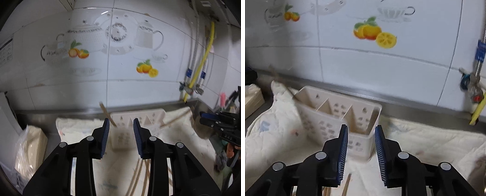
Query: How far is the pale cloth at (429,139) from me, looking through this camera?
A: 21.5 centimetres B: 35.2 centimetres
Result: B
Query: Camera distance of the point at (380,63)?
A: 32.8 centimetres B: 15.0 centimetres
Result: A
Query: what is distance of the point at (389,118) to the camera
A: 37.0 centimetres B: 57.7 centimetres C: 23.7 centimetres
Result: A
Query: Say the depth of the point at (387,92).
A: 22.5 centimetres B: 36.7 centimetres
Result: B
Query: how far is the pale cloth at (429,139) from the point at (371,79) in real life
A: 15.1 centimetres B: 34.5 centimetres C: 52.0 centimetres D: 22.8 centimetres
Result: D
